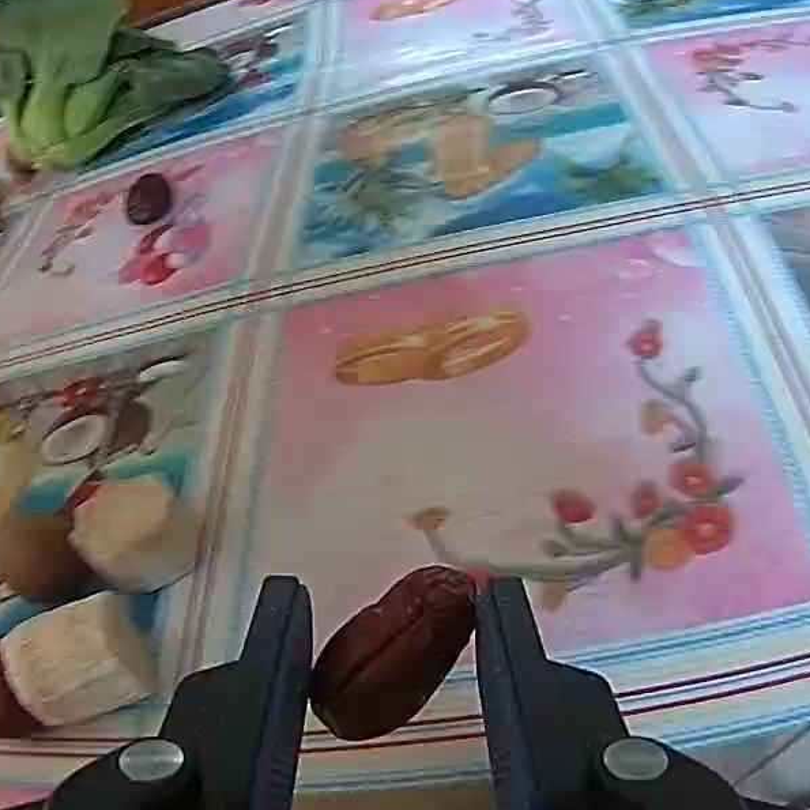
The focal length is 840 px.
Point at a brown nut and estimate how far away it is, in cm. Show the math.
Pixel: (390, 656)
Endpoints: (326, 722), (470, 578)
Apparent size = sqrt((470 - 326)**2 + (722 - 578)**2) = 204 px
True size ~ 3.0 cm
Distance = focal length * true size / apparent size = 840 * 3.0 / 204 = 12.4 cm
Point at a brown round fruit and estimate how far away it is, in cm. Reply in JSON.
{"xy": [34, 553], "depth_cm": 17.9}
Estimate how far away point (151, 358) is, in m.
0.251
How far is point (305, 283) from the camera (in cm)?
25.6
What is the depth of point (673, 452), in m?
0.171
